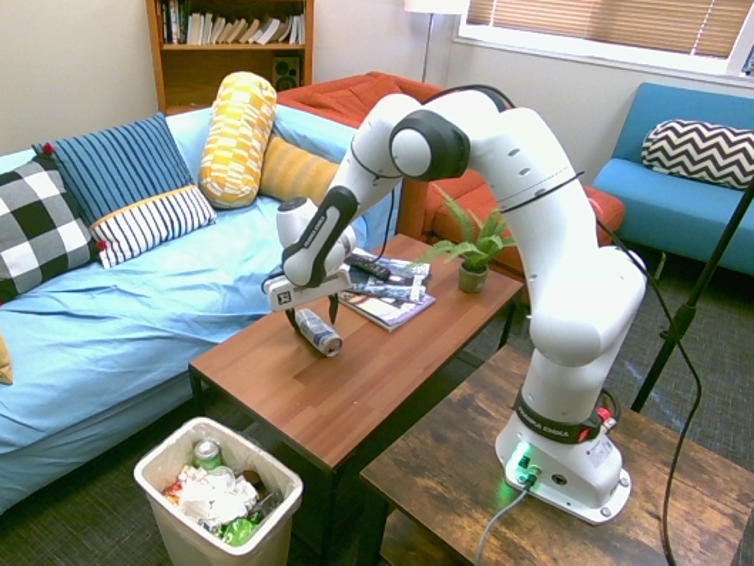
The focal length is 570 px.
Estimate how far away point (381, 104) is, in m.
0.893
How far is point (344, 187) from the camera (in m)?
0.976
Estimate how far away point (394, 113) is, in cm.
87.4
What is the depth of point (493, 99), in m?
0.837
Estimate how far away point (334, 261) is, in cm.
112.4
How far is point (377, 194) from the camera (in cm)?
97.6
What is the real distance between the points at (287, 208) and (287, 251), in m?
0.111
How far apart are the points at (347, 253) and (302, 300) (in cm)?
20.4
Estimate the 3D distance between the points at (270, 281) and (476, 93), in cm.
61.1
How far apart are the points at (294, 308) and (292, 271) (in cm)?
23.4
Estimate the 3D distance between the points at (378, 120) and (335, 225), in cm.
19.9
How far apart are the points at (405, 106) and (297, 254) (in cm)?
34.4
